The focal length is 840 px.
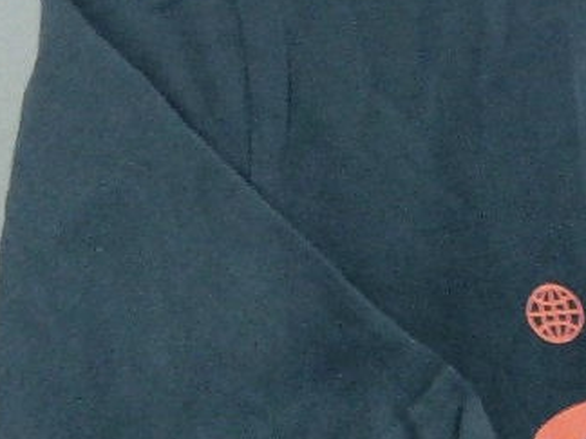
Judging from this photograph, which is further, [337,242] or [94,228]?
[337,242]

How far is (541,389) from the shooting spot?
236 mm

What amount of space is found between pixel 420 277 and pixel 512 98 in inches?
2.71

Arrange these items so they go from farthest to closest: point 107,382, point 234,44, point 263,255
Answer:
point 234,44 → point 263,255 → point 107,382

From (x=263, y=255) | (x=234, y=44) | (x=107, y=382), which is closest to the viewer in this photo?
(x=107, y=382)

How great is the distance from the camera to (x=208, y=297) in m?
0.215

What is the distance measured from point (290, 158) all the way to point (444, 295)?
5.9 cm

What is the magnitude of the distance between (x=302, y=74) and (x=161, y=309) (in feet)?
0.278

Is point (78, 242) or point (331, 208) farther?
point (331, 208)

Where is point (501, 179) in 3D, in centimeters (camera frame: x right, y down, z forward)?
(6.3, -1.2, 25.3)

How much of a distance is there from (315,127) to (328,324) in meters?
0.060

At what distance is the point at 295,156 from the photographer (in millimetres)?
241

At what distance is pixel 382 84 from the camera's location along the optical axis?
256mm

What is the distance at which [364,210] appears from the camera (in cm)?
24.0

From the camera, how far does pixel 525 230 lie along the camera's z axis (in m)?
0.250

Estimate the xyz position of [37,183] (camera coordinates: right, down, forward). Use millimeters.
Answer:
(-66, -9, 218)

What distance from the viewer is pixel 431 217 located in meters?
0.244

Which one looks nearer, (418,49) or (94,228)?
(94,228)

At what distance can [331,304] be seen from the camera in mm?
223

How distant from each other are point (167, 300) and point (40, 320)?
0.102 ft

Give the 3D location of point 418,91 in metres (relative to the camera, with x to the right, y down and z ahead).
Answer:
(0.038, -0.039, 0.257)

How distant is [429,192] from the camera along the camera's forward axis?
0.247 meters
